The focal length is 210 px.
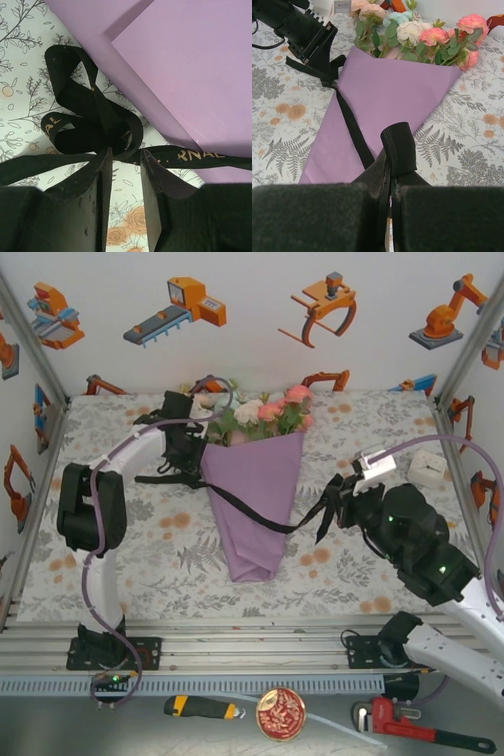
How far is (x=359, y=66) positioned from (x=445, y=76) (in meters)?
0.215

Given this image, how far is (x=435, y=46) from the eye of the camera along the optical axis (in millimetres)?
518

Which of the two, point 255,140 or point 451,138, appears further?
point 255,140

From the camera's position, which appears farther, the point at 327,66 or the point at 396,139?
the point at 327,66

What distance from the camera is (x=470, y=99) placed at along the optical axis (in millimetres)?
486

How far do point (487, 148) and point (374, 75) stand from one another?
310mm

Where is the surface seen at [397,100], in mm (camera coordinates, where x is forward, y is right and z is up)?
(476, 46, 59)

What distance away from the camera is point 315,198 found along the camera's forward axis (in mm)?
34

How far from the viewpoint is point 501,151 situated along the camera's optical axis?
16.50 inches

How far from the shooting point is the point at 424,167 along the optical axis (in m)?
0.424

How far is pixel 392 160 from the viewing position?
4.13 inches

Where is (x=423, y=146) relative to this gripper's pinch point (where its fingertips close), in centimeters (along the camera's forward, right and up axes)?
(29.7, 9.0, -2.7)

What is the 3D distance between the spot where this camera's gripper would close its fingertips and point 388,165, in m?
0.043

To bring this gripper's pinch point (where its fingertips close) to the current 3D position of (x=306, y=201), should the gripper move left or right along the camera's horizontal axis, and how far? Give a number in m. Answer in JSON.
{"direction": "left", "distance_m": 0.022}

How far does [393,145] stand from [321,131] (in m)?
0.375

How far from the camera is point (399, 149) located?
10.6 centimetres

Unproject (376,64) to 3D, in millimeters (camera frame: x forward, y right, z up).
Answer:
(521, -3, 155)

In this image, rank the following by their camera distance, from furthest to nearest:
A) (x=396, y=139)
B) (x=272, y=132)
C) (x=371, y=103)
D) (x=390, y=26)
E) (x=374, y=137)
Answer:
(x=390, y=26), (x=272, y=132), (x=371, y=103), (x=374, y=137), (x=396, y=139)

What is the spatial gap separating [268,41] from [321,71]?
0.311 metres

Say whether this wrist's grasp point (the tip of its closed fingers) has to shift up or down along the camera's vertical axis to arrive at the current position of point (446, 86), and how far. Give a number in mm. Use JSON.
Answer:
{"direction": "up", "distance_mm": 113}

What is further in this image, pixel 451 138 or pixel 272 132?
pixel 272 132

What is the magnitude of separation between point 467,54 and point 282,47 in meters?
0.539

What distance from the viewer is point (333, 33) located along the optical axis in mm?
434

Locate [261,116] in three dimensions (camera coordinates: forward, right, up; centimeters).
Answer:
(53.7, -29.1, 2.4)

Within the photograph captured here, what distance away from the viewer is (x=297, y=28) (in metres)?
0.393

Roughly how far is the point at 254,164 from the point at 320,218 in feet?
1.711

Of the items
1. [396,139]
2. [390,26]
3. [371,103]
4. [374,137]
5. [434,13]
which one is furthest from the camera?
[434,13]
